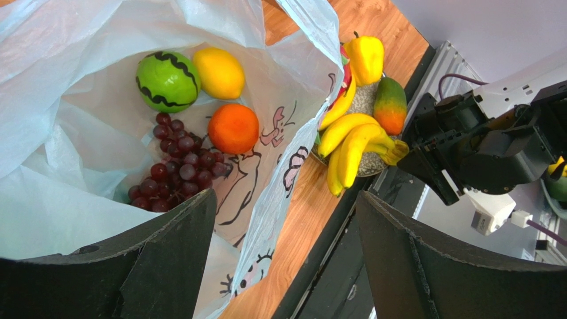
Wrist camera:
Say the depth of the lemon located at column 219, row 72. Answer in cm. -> 41.6 centimetres.
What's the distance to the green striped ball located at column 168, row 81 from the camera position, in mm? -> 364 millimetres.
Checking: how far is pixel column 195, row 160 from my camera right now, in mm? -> 382 millimetres.
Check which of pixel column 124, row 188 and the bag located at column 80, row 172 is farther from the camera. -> Pixel column 124, row 188.
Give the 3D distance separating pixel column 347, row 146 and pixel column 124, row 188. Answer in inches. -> 12.8 inches.
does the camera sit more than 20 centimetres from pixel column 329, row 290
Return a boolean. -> True
